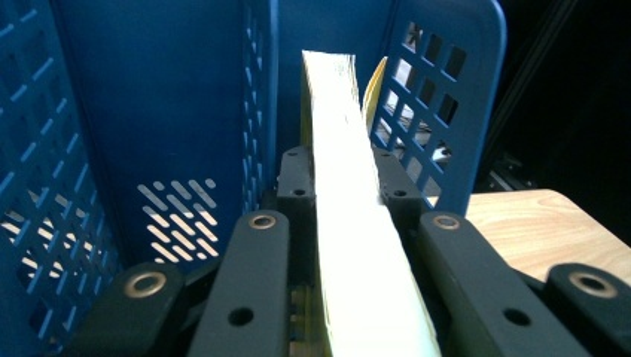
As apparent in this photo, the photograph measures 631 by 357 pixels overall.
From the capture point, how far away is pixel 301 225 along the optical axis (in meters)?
0.084

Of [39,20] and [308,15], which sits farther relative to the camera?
[308,15]

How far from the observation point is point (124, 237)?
8.82 inches

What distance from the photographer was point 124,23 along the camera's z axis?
15.0cm

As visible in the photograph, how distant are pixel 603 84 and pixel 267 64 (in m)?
1.504

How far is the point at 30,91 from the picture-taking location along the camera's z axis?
0.117 metres

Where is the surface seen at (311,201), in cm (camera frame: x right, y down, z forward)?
(-0.1, 0.6, 8.3)

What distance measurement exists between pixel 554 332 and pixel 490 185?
5.783 ft

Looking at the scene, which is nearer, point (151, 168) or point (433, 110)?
point (433, 110)

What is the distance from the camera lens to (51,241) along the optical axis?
0.420ft

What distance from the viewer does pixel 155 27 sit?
155 millimetres

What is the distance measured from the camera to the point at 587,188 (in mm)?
1218

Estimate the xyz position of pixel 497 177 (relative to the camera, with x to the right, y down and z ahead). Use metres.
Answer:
(0.887, -0.005, 1.564)

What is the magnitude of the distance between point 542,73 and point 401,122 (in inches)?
57.55

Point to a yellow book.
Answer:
(350, 223)

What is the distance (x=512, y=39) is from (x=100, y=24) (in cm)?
164.4

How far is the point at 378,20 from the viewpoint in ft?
0.586

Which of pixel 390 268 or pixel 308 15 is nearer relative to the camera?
pixel 390 268
